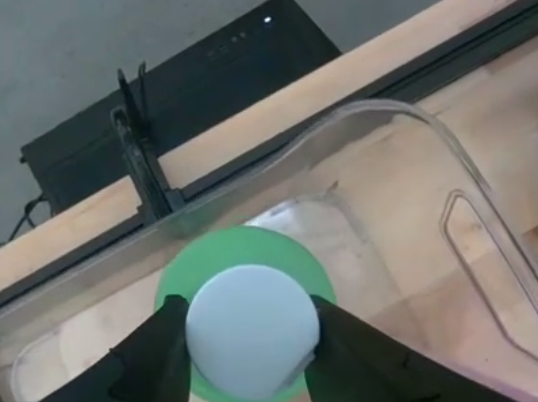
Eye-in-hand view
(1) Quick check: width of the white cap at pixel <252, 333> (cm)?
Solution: approximately 2.6 cm
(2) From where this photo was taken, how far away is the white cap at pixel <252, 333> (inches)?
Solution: approximately 3.5 in
